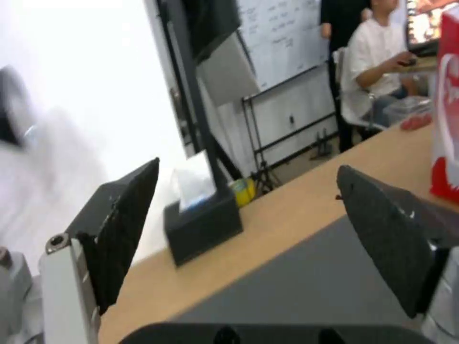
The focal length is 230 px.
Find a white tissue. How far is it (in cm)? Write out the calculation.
Position in the image: (193, 182)
Edges: (173, 186), (212, 175)
Span in the image = √((212 − 173)² + (186 − 175)²) = 41 px
True span ≈ 11.0 cm
Depth = focal length × true span / span in the image = 230 × 11.0 / 41 = 61.7 cm
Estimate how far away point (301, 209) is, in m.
0.665
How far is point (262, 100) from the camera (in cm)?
307.9
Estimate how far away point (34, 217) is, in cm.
63.6
